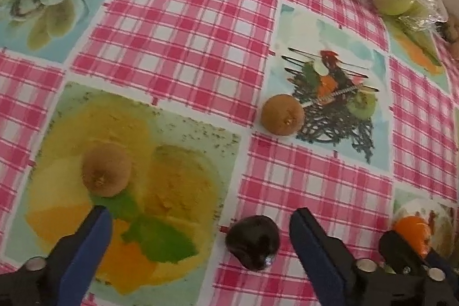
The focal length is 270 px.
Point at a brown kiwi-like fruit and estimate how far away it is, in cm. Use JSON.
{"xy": [107, 166], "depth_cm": 12.1}
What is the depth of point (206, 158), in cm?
15.2
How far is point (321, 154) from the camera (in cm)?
16.3
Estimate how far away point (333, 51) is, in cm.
19.2
